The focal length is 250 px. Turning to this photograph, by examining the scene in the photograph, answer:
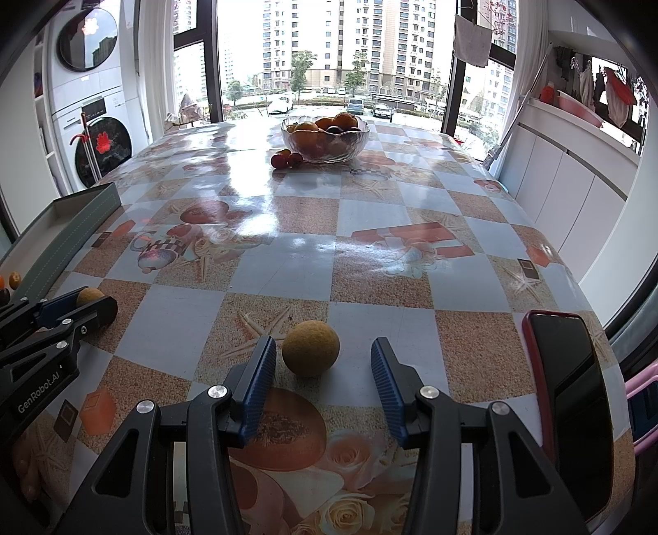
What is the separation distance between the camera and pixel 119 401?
0.315 feet

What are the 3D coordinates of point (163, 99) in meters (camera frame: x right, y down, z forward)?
(-1.119, -1.281, 1.164)

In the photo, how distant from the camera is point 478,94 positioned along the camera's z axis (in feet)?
4.197

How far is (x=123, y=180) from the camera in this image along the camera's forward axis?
1.060 feet

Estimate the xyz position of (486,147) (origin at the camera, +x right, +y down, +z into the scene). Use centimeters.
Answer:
(131.1, -107.1, 150.0)

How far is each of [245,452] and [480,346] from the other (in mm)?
140

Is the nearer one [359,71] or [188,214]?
[188,214]

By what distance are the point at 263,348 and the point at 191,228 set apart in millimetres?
158

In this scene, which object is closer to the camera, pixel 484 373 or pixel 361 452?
pixel 361 452

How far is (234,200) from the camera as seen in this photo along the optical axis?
0.781 ft

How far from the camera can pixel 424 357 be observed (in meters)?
0.126

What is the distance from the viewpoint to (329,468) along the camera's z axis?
0.086 meters

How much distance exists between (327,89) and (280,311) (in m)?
3.252

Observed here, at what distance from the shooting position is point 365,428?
0.100 m

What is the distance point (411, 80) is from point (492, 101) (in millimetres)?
1355

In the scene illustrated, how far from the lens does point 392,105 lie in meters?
2.430

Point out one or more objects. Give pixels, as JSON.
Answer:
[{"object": "red-cased phone", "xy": [569, 382]}]

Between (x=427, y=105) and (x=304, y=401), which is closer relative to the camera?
(x=304, y=401)
